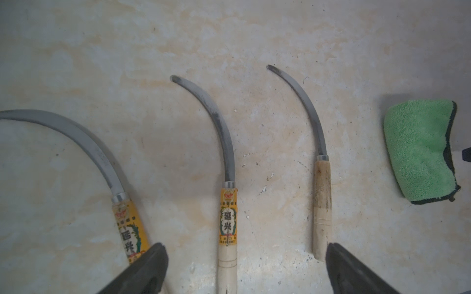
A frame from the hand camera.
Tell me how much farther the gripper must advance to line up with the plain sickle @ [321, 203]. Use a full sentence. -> Measured along the approach axis, the fingertips are short of the plain sickle @ [321, 203] by 11.0 cm.
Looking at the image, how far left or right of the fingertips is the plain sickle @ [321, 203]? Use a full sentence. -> The side-to-side move that centers the gripper on the plain sickle @ [321, 203] is 11.0 cm to the right.
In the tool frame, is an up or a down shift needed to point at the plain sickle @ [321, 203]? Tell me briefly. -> Shift down.
